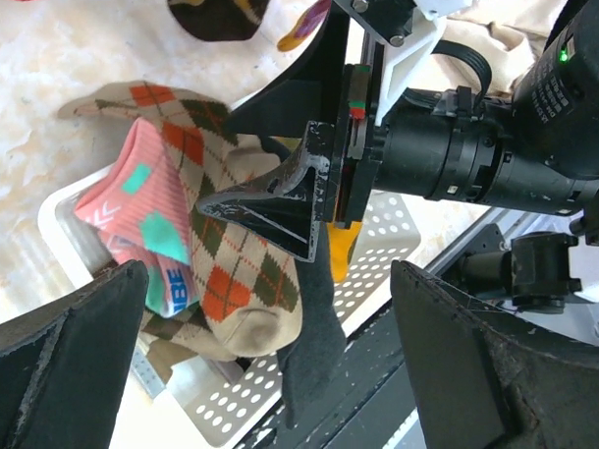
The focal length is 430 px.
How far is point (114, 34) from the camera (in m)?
0.380
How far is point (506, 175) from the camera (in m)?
0.202
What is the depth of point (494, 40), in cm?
57.4
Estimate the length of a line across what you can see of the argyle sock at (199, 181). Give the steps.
Real size ≈ 23.7 cm
Endpoints: (130, 82), (301, 325)
Apparent size = sqrt((301 - 130)^2 + (325 - 82)^2) = 297 px
